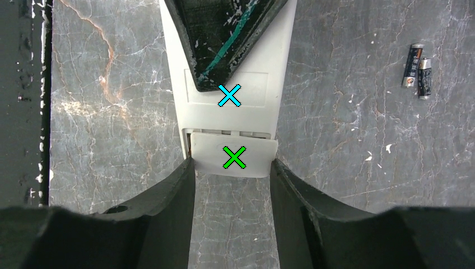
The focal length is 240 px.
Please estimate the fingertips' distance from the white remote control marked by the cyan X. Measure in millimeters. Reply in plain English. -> 48 millimeters, roughly.
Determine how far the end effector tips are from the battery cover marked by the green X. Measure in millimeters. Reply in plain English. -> Distance is 10 millimeters.
